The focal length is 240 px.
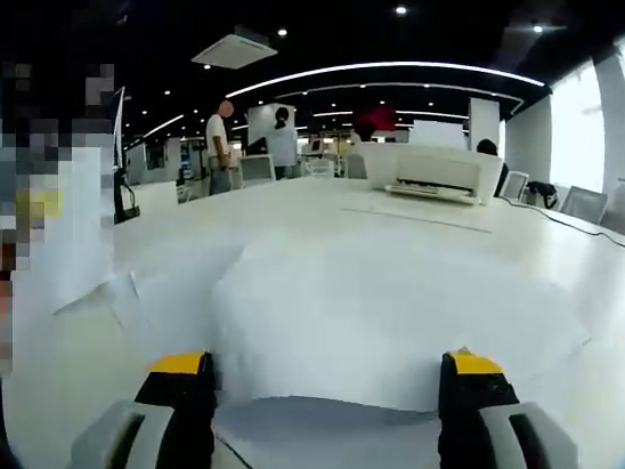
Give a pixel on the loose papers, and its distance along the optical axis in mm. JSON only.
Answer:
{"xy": [382, 313], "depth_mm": 148}

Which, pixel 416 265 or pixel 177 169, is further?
pixel 177 169

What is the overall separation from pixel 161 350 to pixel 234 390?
0.206 ft

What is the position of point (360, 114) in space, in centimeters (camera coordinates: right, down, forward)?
(61.7, -159.2, 285.1)

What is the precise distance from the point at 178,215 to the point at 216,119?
9.561 ft

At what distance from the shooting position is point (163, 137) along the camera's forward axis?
183.95 inches

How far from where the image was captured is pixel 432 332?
125 millimetres

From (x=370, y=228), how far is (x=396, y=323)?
0.208 metres

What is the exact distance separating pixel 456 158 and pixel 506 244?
393mm

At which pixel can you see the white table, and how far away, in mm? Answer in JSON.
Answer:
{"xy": [302, 216], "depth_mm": 408}

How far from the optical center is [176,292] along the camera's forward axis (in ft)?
0.583

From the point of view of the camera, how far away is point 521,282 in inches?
6.59

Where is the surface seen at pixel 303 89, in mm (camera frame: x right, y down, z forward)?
(-237, -3323, 4786)

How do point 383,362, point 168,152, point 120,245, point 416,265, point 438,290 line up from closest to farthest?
point 383,362 → point 438,290 → point 416,265 → point 120,245 → point 168,152

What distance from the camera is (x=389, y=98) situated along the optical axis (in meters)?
5.029

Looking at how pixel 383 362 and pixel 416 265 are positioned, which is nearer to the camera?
pixel 383 362

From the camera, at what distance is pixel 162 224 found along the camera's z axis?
40.4 cm

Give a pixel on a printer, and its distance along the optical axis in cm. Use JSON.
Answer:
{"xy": [439, 176], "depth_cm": 62.2}

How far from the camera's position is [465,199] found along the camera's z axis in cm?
52.8

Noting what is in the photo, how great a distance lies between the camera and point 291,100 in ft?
17.752
